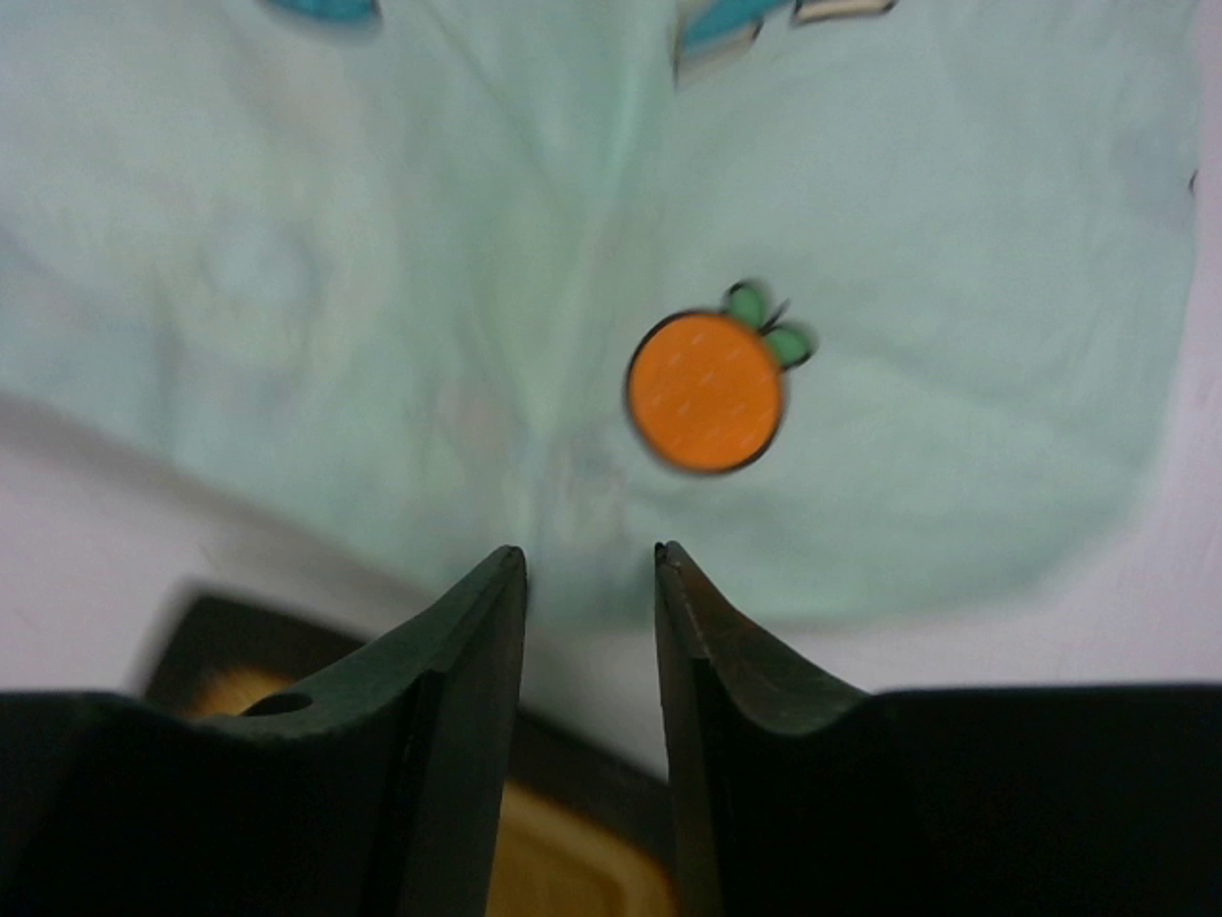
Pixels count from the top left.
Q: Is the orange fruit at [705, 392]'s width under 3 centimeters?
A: no
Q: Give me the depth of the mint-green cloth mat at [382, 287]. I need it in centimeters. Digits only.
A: 22
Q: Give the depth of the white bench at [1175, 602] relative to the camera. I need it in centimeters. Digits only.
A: 20
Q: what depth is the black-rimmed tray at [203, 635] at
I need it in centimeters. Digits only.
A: 21
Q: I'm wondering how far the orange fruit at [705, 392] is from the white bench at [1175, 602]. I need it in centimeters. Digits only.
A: 14
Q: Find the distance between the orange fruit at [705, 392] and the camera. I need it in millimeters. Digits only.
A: 216
